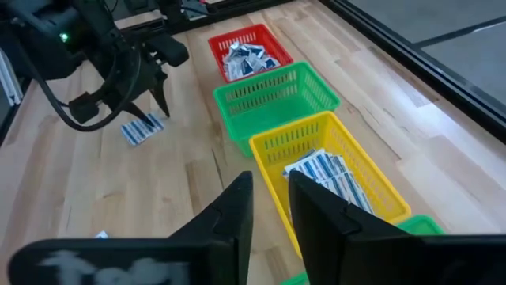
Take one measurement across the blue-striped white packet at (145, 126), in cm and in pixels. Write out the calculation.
Real size: about 6.2 cm
Opposite edges: (125, 137), (159, 120)
Size in the image = sqrt((159 - 125)^2 + (137 - 120)^2) = 38 px
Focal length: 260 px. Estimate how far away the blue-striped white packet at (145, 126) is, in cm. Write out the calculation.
Distance = focal length * real size / size in the image = 260 * 6.2 / 38 = 42.4 cm
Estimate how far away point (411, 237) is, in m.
0.038
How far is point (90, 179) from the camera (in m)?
0.382
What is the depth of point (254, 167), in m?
0.358
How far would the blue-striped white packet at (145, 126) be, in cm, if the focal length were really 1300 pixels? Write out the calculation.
Distance = focal length * real size / size in the image = 1300 * 6.2 / 38 = 212.1 cm
